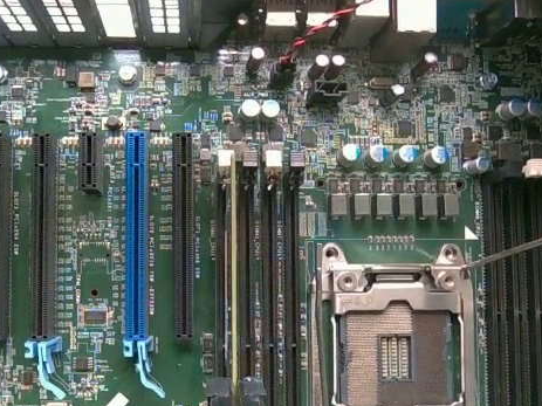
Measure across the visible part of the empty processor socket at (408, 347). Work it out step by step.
Actual size ≈ 6.7 cm
Edge pixels: (335, 352), (475, 343)
Size in the image = √((475 - 335)² + (352 - 343)²) = 140 px
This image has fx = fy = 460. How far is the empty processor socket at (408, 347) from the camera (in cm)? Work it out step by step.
Distance = focal length · actual size / size in the image = 460 · 6.7 / 140 = 22.0 cm
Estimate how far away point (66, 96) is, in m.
0.212
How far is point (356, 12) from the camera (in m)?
0.191
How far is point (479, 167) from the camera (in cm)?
21.1
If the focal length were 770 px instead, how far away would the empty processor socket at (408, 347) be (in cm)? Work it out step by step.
Distance = focal length · actual size / size in the image = 770 · 6.7 / 140 = 36.9 cm
